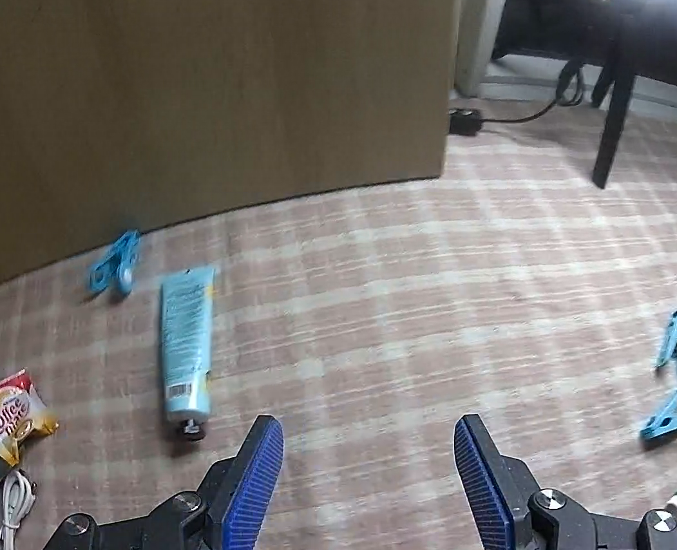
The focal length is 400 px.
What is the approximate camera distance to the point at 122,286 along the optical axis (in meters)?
0.240

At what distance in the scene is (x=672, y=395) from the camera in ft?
0.611

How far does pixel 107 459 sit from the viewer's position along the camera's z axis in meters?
0.186

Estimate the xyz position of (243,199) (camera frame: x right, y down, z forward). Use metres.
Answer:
(-0.066, -0.053, 0.266)

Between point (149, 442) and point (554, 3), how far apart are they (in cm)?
49.7

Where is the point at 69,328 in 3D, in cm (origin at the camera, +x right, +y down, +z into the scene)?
(-19.0, 3.2, 23.0)

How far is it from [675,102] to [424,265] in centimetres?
47.4

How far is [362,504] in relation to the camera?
0.575ft

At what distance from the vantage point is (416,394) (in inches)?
8.05

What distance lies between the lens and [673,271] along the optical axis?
9.58 inches

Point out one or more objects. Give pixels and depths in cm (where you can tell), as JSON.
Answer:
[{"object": "coffee sachet", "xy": [8, 418]}, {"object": "pale blue tube", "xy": [185, 342], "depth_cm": 20.7}, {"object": "checked cloth", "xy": [390, 302], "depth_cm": 23.3}]

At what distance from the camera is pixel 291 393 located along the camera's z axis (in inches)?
8.13

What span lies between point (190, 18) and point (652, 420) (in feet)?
1.170

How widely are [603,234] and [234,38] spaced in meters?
0.289

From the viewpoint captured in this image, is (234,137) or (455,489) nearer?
(455,489)

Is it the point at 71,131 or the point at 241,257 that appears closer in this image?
the point at 71,131

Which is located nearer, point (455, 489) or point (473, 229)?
point (455, 489)

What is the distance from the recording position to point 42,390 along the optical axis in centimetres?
20.9
